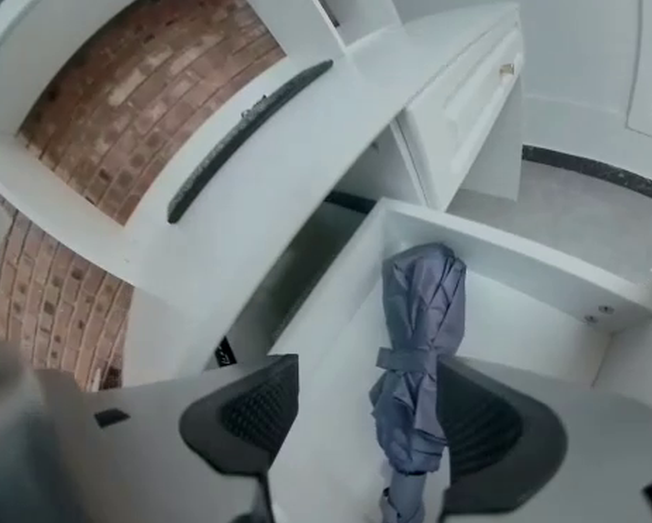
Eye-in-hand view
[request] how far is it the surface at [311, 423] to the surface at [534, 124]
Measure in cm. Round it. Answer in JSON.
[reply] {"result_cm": 132}
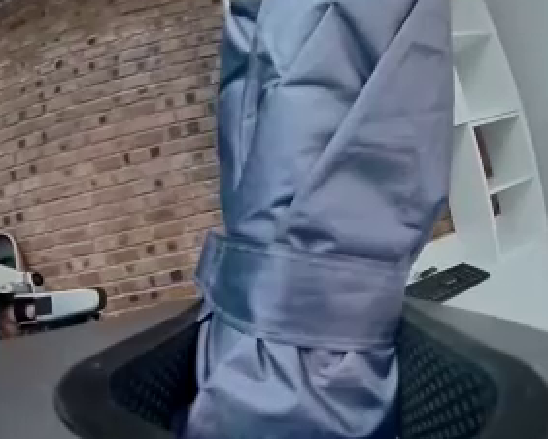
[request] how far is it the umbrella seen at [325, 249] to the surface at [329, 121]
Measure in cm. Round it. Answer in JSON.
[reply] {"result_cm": 4}
